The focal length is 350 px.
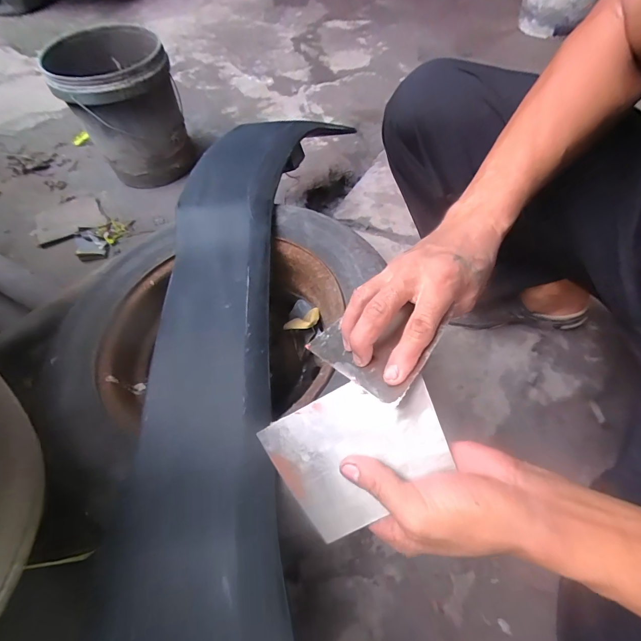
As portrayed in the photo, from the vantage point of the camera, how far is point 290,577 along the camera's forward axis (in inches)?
19.54

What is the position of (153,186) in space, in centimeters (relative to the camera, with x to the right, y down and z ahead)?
(-51.1, -40.8, 106.3)

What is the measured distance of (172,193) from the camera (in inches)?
40.11

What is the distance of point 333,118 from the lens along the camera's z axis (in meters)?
1.199

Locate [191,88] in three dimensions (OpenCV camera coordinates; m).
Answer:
(-0.476, -0.859, 1.290)

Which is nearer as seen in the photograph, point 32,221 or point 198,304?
point 198,304

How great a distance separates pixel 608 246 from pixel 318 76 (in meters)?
1.228

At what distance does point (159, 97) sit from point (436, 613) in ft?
3.970

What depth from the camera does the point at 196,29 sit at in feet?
4.928

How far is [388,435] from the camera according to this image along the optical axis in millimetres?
265

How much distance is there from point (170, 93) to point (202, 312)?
770mm

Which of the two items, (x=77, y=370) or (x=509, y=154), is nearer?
(x=509, y=154)

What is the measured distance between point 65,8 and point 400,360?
8.274 feet

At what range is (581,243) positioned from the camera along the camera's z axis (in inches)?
17.62

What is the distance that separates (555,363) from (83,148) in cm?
147.4

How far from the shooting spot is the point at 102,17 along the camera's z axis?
1.779 meters

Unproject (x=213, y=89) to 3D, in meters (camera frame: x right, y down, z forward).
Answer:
(-0.396, -0.856, 1.292)

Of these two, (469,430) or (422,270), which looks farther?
(469,430)

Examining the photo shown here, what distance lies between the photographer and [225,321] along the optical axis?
50.8 centimetres

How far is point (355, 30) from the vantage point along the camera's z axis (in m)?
1.433

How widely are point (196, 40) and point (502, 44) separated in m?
1.210

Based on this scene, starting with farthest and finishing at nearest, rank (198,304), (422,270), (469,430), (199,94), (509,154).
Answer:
1. (199,94)
2. (469,430)
3. (198,304)
4. (509,154)
5. (422,270)

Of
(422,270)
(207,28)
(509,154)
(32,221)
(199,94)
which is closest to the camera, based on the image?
(422,270)
